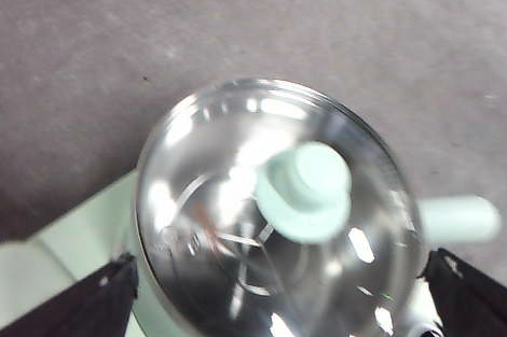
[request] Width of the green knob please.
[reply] 0.04 m
